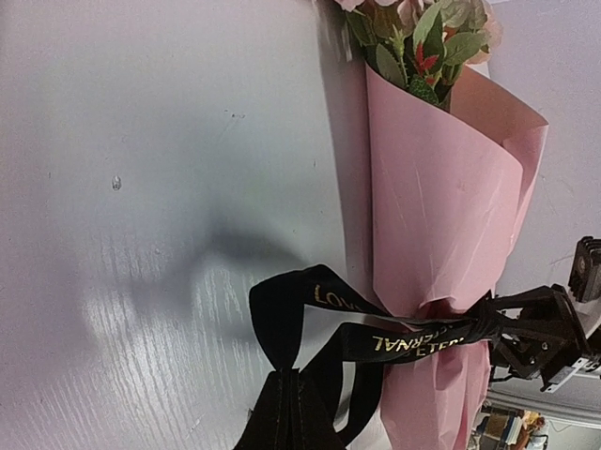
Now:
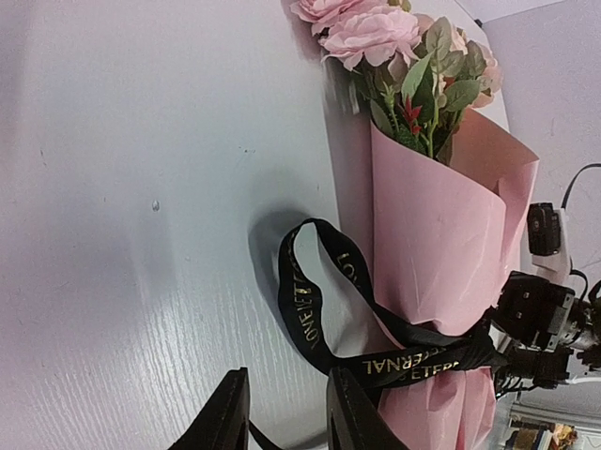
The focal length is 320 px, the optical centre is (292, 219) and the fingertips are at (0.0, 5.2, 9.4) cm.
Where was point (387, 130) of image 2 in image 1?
[397, 81]
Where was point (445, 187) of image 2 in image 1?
[468, 148]
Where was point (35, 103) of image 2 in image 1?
out of view
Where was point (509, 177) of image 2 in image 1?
[516, 142]
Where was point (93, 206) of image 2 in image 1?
[35, 185]
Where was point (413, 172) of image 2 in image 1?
[430, 128]
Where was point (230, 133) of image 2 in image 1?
[215, 93]
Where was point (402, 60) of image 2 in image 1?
[413, 3]
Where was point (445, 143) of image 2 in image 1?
[445, 100]
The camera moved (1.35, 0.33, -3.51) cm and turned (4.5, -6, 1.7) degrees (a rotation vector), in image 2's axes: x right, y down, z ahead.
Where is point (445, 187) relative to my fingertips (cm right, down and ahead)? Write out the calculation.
Match in image 1: (468, 148)
Lens distortion: large, but it mostly cancels out here
Without the rotation = (468, 148) rotated by (-4.5, 6, -1.7) degrees = (509, 164)
Disparity in x = 509 − 445 = 64 px
Pixels from centre = 509 − 292 = 217 px
Depth = (focal length × move right − pixels from centre × move ahead) / disparity = (320 × 1.35 − 217 × (-3.51)) / 64 = (432 − (-761.67)) / 64 = 1193.67 / 64 = 18.7 cm
Right of the camera ≈ 9.8 cm
Down from the camera ≈ -2.0 cm
From the fingertips = (right, down, depth) − fingertips = (9.8, -2.0, 18.7) − (0.0, 5.2, 9.4) = (9.8, -7.2, 9.3) cm
Would closing now pinch that exact spot? no
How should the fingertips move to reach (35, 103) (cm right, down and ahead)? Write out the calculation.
Match in image 1: out of view, so can't triangulate
Depth by eye ≈ 10.9 cm
Right of the camera ≈ -12.0 cm
Down from the camera ≈ -5.4 cm
From the fingertips = (right, down, depth) − fingertips = (-12.0, -5.4, 10.9) − (0.0, 5.2, 9.4) = (-12.0, -10.6, 1.5) cm
Would closing now pinch that exact spot? no
